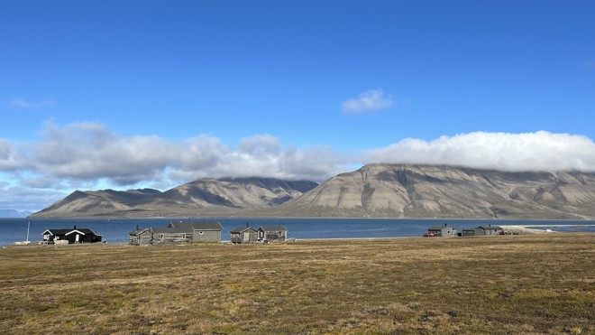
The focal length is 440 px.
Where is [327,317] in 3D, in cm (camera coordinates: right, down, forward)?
(188, 930, 2731)

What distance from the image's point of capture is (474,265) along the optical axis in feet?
179

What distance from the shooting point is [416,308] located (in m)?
29.2

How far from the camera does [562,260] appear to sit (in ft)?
185

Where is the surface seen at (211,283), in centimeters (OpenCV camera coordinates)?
(-850, 1140, 4341)

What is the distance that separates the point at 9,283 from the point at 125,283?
13666 mm

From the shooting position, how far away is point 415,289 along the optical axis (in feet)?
121

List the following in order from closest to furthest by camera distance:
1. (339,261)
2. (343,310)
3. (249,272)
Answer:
(343,310), (249,272), (339,261)

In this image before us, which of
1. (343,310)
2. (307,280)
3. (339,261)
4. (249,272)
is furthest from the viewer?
(339,261)

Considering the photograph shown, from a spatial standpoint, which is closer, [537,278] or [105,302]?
[105,302]

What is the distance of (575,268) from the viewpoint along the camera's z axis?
154 feet

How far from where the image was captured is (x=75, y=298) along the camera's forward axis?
36.0 meters

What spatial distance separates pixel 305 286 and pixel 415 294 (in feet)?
33.7

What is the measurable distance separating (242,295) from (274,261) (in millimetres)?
31124

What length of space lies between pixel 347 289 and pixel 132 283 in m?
21.4

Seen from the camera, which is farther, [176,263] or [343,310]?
[176,263]

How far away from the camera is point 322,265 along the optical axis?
5912 centimetres

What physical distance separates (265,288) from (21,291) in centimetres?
2263

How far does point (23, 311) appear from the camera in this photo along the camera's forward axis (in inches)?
1235

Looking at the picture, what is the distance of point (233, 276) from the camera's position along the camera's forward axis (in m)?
47.9

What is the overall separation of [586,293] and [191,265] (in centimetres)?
4758

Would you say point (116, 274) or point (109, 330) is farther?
point (116, 274)

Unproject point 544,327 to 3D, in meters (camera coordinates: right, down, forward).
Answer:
(13.26, 8.58, 23.64)
